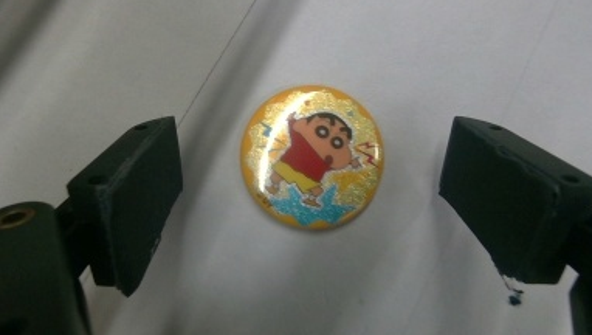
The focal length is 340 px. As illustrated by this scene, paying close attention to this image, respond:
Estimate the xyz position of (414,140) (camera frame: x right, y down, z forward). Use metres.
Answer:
(0.039, -0.009, 0.111)

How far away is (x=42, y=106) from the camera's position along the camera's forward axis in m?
0.104

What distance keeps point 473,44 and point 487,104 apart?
0.022 metres

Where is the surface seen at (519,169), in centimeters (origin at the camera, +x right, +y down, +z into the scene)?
(4.5, 0.0, 6.8)

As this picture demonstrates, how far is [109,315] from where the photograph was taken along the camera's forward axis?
9.8 centimetres

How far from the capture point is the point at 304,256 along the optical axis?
0.104 m

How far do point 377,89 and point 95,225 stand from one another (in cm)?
9.0

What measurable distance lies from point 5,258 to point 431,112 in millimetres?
114

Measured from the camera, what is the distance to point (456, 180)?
86mm

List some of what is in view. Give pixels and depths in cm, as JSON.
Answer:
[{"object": "round yellow cartoon-print badge", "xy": [312, 158], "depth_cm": 10.1}]

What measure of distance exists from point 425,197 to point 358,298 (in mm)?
38

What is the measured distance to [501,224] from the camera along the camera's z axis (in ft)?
0.237

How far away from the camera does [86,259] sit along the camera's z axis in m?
0.066

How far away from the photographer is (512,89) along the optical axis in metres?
0.115

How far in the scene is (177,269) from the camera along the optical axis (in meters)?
0.101
